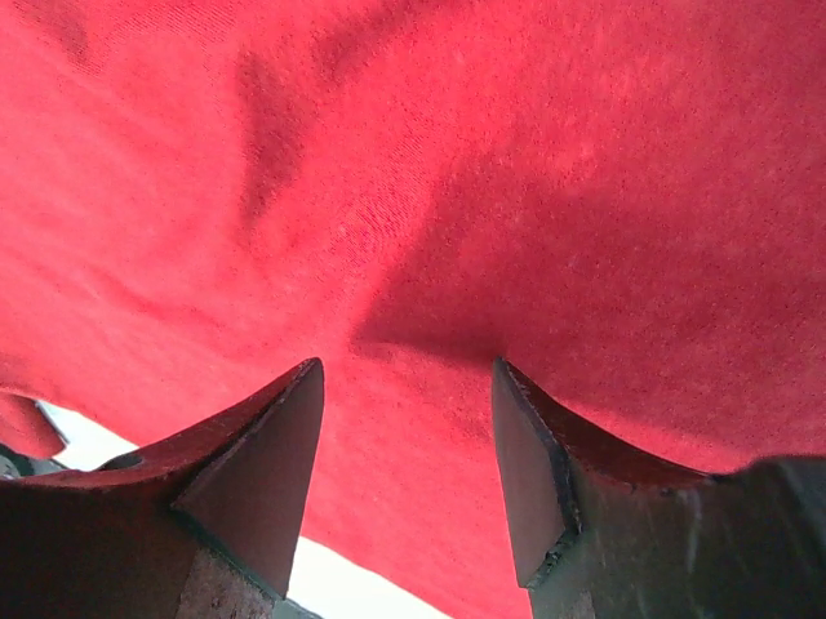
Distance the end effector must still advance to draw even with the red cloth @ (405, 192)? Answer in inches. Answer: 0.9 inches more.
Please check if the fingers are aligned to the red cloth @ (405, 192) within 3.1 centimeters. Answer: Nope
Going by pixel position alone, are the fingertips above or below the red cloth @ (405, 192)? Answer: In the image, the fingertips are below the red cloth @ (405, 192).
